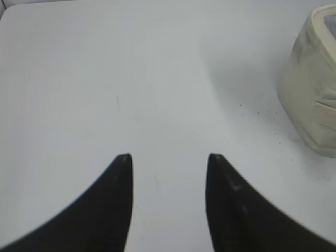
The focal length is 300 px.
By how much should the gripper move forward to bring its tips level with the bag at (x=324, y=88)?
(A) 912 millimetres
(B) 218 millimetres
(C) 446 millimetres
(B)

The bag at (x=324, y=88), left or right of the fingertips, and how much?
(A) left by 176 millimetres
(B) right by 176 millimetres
(B)

